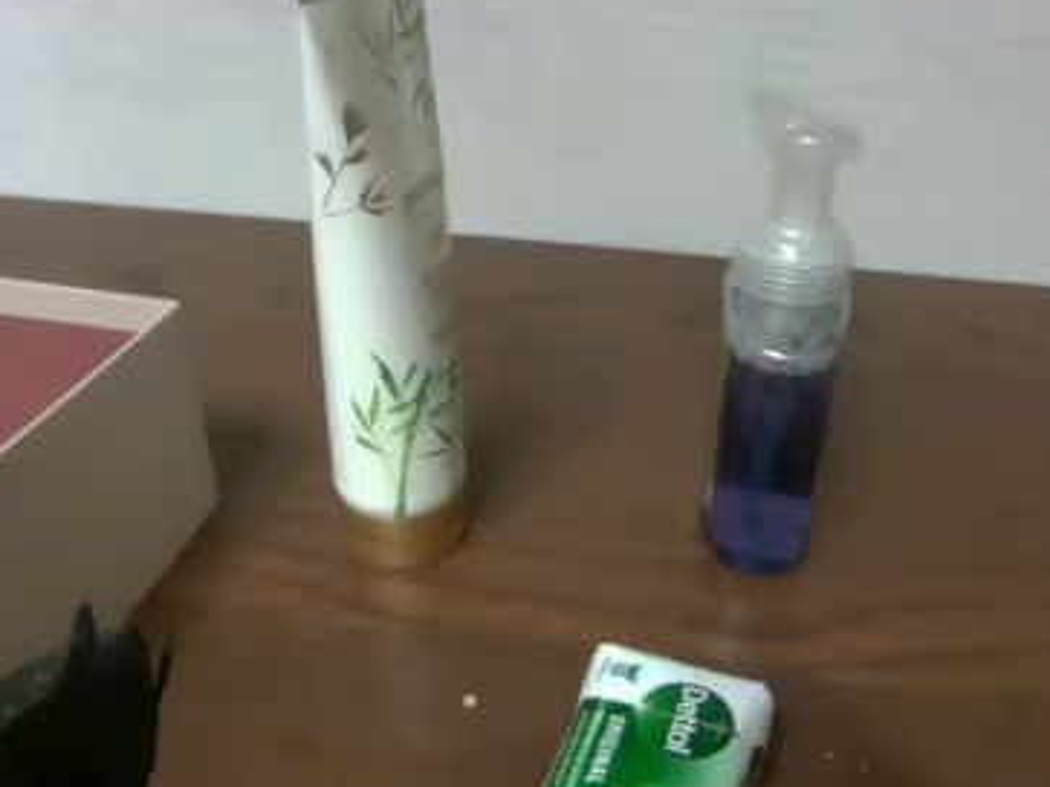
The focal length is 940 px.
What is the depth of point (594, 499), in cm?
39.2
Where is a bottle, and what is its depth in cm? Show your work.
Pixel: (788, 267)
Endpoints: (727, 343), (837, 352)
Span in the image = √((837 - 727)² + (352 - 343)²) = 110 px
Physical span ≈ 3.7 cm
Distance from the camera = focal length · physical span / span in the image = 940 · 3.7 / 110 = 31.6 cm
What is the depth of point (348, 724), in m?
0.288
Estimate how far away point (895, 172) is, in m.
0.575
